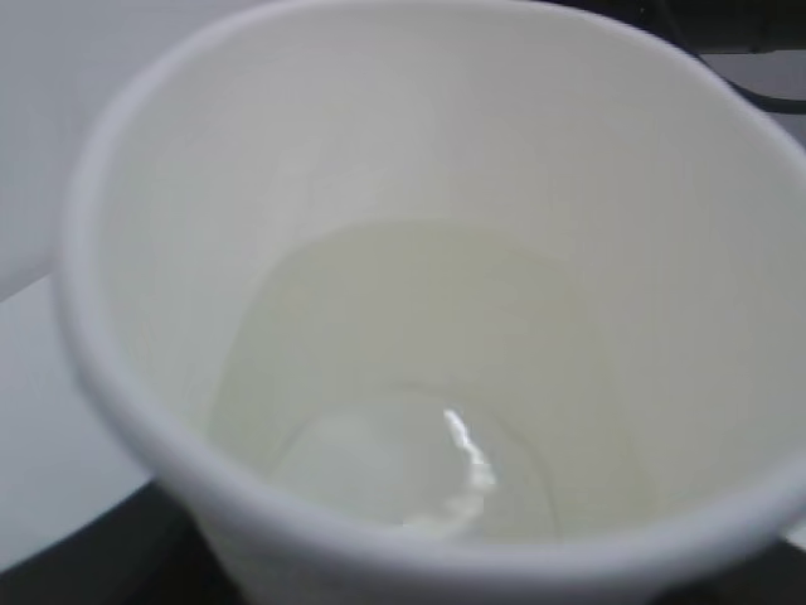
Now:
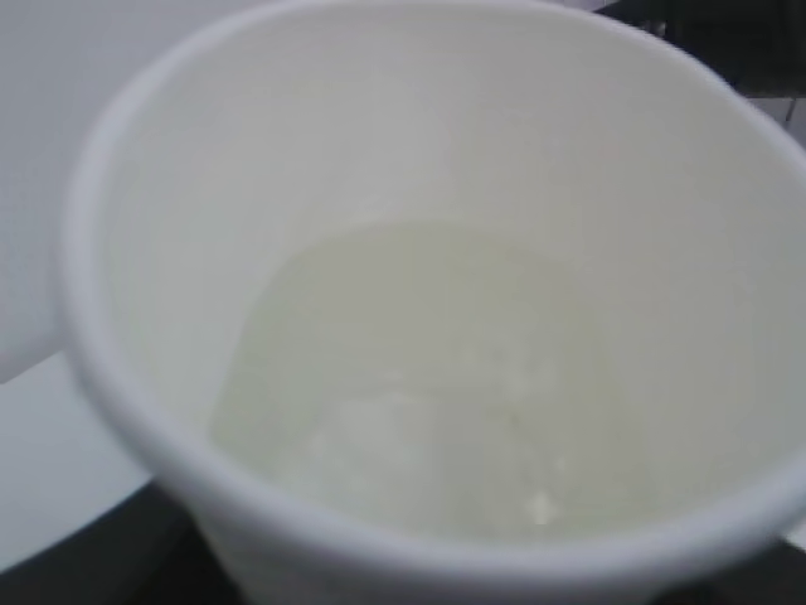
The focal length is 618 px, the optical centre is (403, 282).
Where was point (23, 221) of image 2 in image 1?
out of view
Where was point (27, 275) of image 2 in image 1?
out of view
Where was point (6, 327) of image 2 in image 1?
out of view
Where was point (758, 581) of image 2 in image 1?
on the gripper
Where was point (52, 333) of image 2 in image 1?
out of view
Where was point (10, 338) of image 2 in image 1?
out of view
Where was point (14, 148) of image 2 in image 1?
out of view
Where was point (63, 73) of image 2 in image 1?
out of view
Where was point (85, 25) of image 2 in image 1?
out of view
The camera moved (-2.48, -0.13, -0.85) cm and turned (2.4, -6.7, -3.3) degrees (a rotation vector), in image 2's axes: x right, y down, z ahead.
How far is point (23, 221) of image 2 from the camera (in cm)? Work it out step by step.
In image 1: out of view, so can't triangulate
Depth ≈ 39.9 cm
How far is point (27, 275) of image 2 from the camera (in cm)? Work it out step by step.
In image 1: out of view, so can't triangulate
Depth ≈ 41.4 cm
